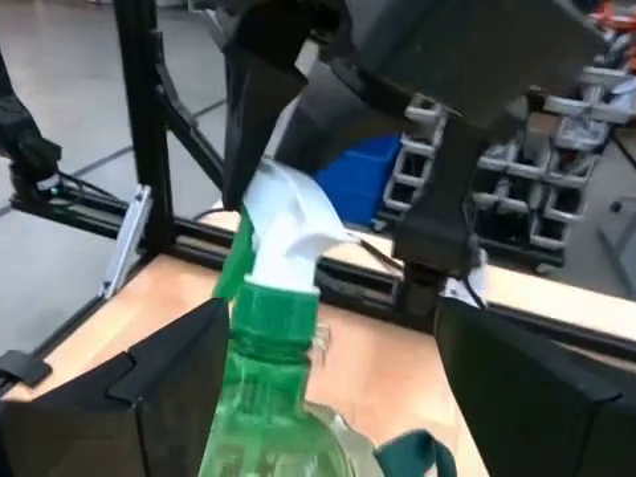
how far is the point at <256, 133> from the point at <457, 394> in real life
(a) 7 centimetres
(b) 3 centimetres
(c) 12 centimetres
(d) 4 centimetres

(c) 12 centimetres

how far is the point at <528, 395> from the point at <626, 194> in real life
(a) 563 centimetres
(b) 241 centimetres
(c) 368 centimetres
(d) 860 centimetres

(c) 368 centimetres

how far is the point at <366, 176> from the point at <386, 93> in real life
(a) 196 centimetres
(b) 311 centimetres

(a) 196 centimetres

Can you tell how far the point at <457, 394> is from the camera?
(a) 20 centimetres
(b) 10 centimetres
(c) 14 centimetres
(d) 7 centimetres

(b) 10 centimetres

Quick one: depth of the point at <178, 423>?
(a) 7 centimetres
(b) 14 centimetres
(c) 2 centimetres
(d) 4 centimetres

(a) 7 centimetres

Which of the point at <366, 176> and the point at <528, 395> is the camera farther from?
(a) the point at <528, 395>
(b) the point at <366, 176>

(b) the point at <366, 176>

